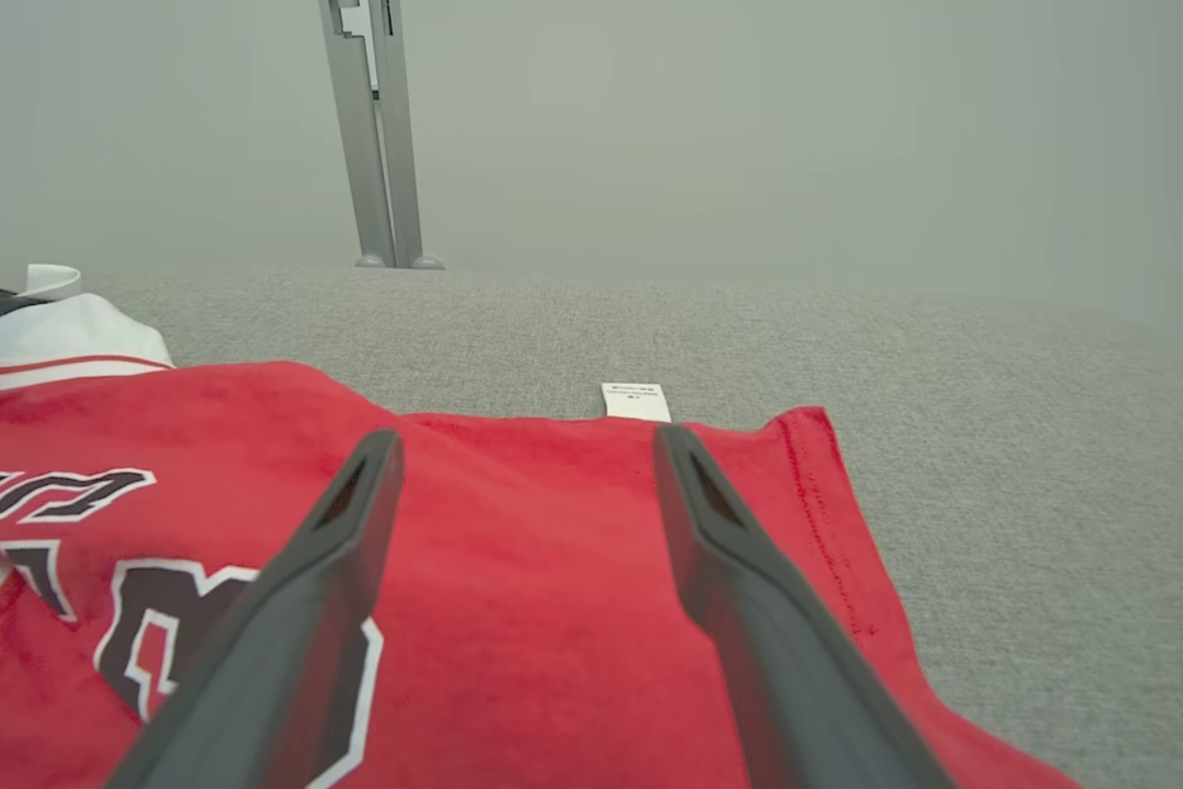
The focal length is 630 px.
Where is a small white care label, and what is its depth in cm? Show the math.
Position in the image: (636, 400)
Edge pixels: (605, 400), (667, 403)
Size in the image = √((667 − 605)² + (403 − 400)²) = 62 px
Physical size ≈ 2.6 cm
Depth = focal length × physical size ÷ size in the image = 630 × 2.6 ÷ 62 = 26.4 cm
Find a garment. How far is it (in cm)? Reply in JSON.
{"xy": [62, 485], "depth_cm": 17.5}
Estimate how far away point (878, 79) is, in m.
0.578
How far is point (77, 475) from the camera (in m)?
0.182
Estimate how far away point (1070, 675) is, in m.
0.167
